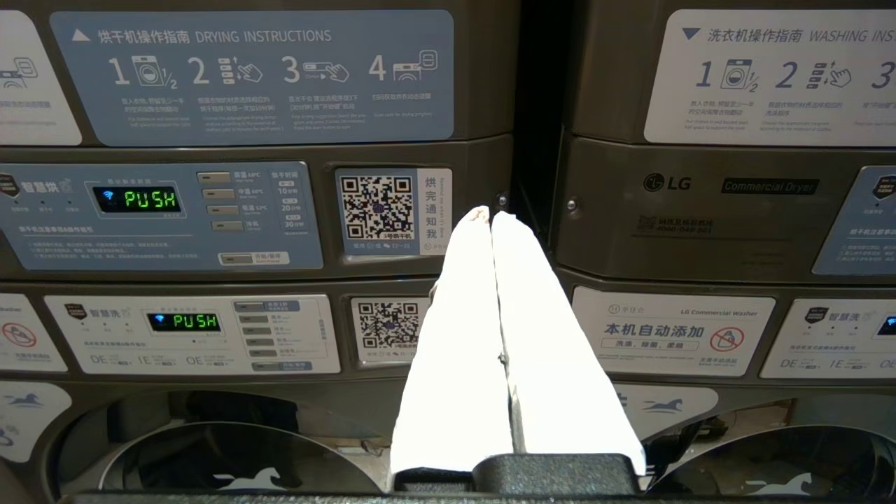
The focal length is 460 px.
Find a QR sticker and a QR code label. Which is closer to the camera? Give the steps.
QR sticker: pixel (378, 197), depth ≈ 40.6 cm
QR code label: pixel (387, 316), depth ≈ 47.5 cm
Compare the depths: 40.6 < 47.5
Closer to the camera: QR sticker
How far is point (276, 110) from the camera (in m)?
0.358
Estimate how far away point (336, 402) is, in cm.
53.8
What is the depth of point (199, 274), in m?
0.435
